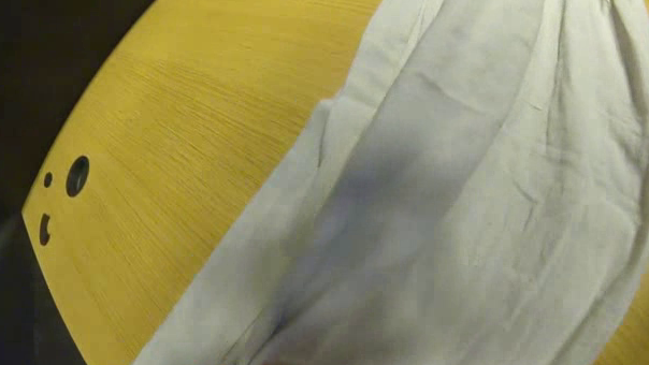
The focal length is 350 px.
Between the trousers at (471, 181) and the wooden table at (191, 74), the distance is 26.4 centimetres.
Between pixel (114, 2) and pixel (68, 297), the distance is 44.5 centimetres.
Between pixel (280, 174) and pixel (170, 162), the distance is 11.4 centimetres.
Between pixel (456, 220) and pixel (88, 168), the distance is 36.9 centimetres.
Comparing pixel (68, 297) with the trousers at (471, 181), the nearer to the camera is the trousers at (471, 181).
